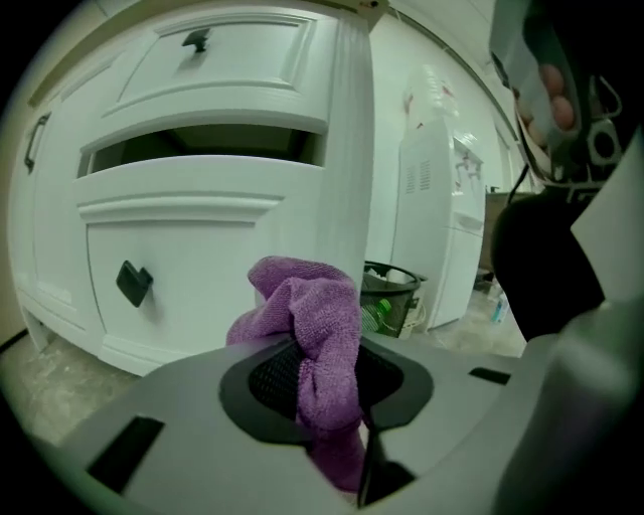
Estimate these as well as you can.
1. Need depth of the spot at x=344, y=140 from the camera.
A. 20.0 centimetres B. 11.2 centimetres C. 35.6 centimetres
B.
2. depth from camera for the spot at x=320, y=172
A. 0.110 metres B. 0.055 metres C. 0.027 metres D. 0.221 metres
A.
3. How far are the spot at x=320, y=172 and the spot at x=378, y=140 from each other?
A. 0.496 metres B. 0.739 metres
B.
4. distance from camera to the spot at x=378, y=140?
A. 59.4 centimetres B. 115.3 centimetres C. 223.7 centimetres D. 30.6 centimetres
A.
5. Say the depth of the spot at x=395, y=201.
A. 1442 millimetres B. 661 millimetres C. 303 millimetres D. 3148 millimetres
B.
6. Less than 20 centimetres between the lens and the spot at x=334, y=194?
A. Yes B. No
A.
